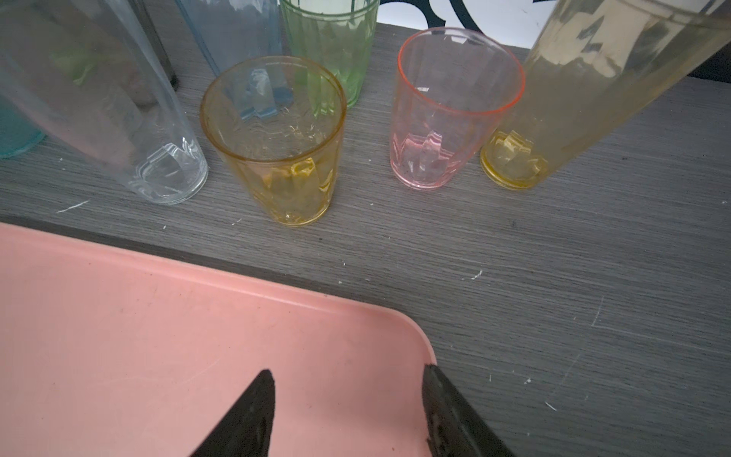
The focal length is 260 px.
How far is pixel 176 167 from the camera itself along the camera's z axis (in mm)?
198

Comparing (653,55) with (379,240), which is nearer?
(653,55)

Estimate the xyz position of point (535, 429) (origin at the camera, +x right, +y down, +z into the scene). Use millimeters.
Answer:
(120, 120, 164)

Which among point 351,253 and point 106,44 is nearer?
point 106,44

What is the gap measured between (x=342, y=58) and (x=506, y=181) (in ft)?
0.595

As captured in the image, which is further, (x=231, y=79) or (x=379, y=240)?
(x=379, y=240)

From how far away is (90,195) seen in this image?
224 mm

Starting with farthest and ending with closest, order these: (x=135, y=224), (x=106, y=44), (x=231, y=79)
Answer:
1. (x=135, y=224)
2. (x=231, y=79)
3. (x=106, y=44)

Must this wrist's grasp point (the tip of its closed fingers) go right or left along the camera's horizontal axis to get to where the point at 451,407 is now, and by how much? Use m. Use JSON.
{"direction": "right", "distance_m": 0.030}

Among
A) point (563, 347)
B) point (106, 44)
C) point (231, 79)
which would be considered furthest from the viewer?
point (563, 347)

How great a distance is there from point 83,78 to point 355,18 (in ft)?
0.570

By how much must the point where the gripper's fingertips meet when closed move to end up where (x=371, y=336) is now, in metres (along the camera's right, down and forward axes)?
(0.016, 0.020, 0.087)

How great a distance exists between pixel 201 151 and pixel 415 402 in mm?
250

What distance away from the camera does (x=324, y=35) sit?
202 millimetres

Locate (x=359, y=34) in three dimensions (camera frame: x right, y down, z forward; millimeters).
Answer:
(8, -151, 209)

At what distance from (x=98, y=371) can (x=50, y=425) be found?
0.109ft

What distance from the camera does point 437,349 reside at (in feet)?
0.596

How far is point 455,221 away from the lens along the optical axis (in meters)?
0.225

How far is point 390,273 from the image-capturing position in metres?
0.204

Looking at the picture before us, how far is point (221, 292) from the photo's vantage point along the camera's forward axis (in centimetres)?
19.1

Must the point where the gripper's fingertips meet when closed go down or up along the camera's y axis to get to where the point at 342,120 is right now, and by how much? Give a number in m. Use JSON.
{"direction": "up", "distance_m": 0.109}

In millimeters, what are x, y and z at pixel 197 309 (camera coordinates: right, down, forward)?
(-111, 54, 185)

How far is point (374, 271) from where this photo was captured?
0.670 ft

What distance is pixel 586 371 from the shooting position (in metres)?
0.179

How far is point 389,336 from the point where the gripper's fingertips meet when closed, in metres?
0.094

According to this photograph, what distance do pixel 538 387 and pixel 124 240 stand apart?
0.328 metres

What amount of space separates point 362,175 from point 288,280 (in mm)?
112
